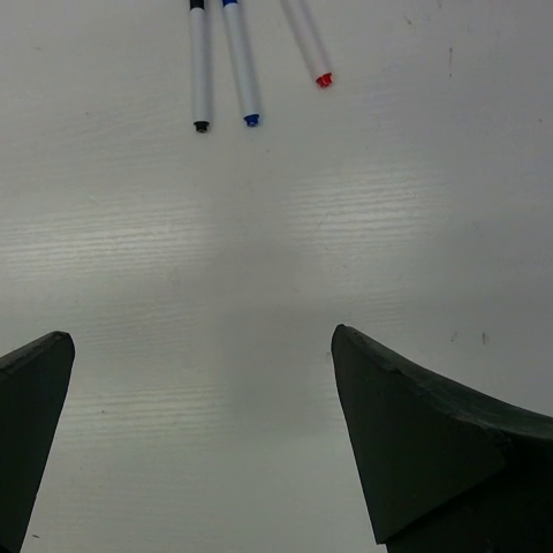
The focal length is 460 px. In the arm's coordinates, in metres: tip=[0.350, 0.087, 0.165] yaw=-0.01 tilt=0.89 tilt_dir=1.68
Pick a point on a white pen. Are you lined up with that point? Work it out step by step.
White pen: pixel (242, 62)
Where the gripper would land if lowered vertically: (243, 311)
Error right in the picture ≈ 0.003 m
Error up in the picture ≈ 0.149 m
Picture right, in the arm's axes = (cos(yaw), sin(yaw)) = (cos(-0.01), sin(-0.01)) = (1.000, -0.010)
Picture up, in the arm's axes = (-sin(yaw), cos(yaw)) = (0.010, 1.000)
Move = error right × picture right + error up × picture up = 0.003 × (1.000, -0.010) + 0.149 × (0.010, 1.000) = (0.004, 0.149) m
Goal = tip + move = (0.350, 0.087) + (0.004, 0.149) = (0.354, 0.236) m
Length of the move = √(0.004² + 0.149²) = 0.149 m
Lined up (within 0.02 m)? 0.149 ≥ 0.02, so no
